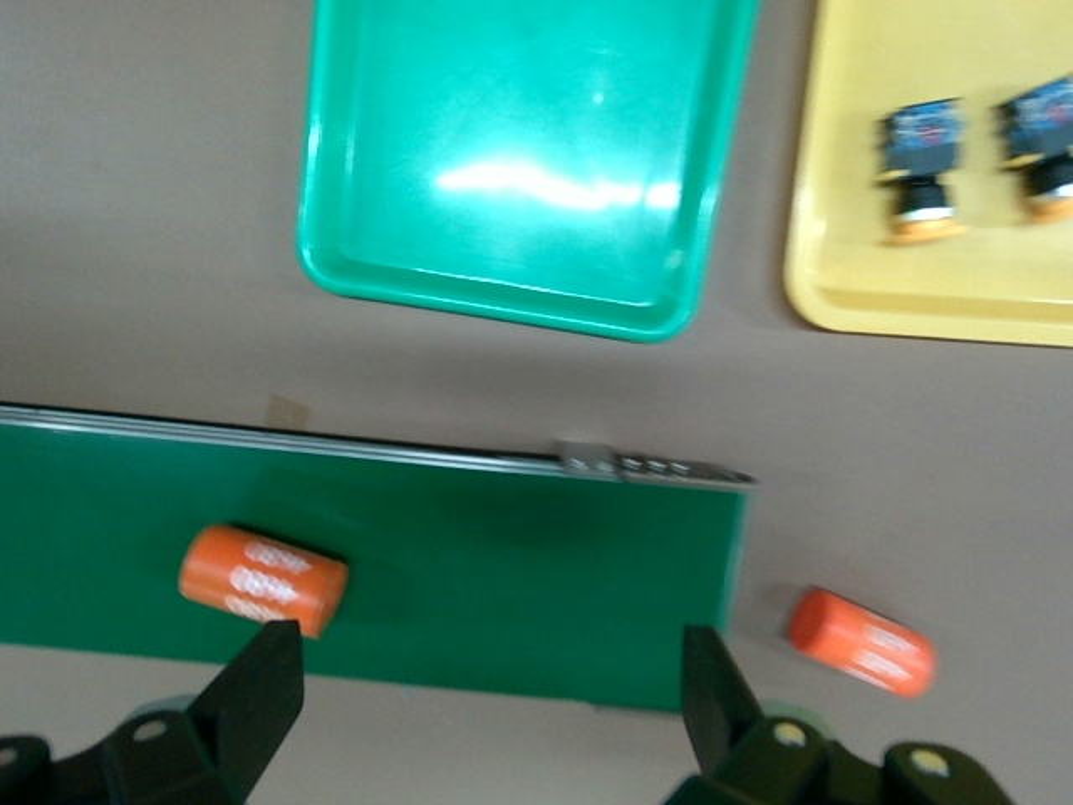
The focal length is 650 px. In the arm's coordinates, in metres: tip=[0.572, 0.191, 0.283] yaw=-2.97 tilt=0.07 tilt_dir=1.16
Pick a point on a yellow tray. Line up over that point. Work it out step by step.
Yellow tray: pixel (996, 284)
Where the gripper would land: (537, 419)
Error right in the image: about 0.298 m
Error up in the image: about 0.088 m
Image right, in the arm's axes = (cos(yaw), sin(yaw)) = (cos(-2.97), sin(-2.97)) = (-0.985, -0.171)
Image up, in the arm's axes = (-sin(yaw), cos(yaw)) = (0.171, -0.985)
Move = error right * image right + error up * image up = 0.298 * (-0.985, -0.171) + 0.088 * (0.171, -0.985) = (-0.278, -0.138) m
New position = tip + move = (0.572, 0.191) + (-0.278, -0.138) = (0.294, 0.053) m
Distance to move = sqrt((-0.278)^2 + (-0.138)^2) = 0.310 m
Lined up to begin with (within 0.02 m)? 0.310 >= 0.02, so no
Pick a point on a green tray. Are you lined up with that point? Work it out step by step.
Green tray: pixel (515, 158)
Where the gripper would land: (537, 419)
Error right in the image: about -0.011 m
Error up in the image: about 0.169 m
Image right, in the arm's axes = (cos(yaw), sin(yaw)) = (cos(-2.97), sin(-2.97)) = (-0.985, -0.171)
Image up, in the arm's axes = (-sin(yaw), cos(yaw)) = (0.171, -0.985)
Move = error right * image right + error up * image up = -0.011 * (-0.985, -0.171) + 0.169 * (0.171, -0.985) = (0.040, -0.165) m
New position = tip + move = (0.572, 0.191) + (0.040, -0.165) = (0.612, 0.026) m
Distance to move = sqrt(0.040^2 + (-0.165)^2) = 0.170 m
Lined up (within 0.02 m)? 0.170 >= 0.02, so no
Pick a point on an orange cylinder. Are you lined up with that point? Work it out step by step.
Orange cylinder: pixel (237, 571)
Where the gripper would land: (537, 419)
Error right in the image: about -0.170 m
Error up in the image: about -0.070 m
Image right, in the arm's axes = (cos(yaw), sin(yaw)) = (cos(-2.97), sin(-2.97)) = (-0.985, -0.171)
Image up, in the arm's axes = (-sin(yaw), cos(yaw)) = (0.171, -0.985)
Move = error right * image right + error up * image up = -0.170 * (-0.985, -0.171) + (-0.070) * (0.171, -0.985) = (0.155, 0.098) m
New position = tip + move = (0.572, 0.191) + (0.155, 0.098) = (0.727, 0.289) m
Distance to move = sqrt(0.155^2 + 0.098^2) = 0.183 m
Lined up (within 0.02 m)? 0.183 >= 0.02, so no
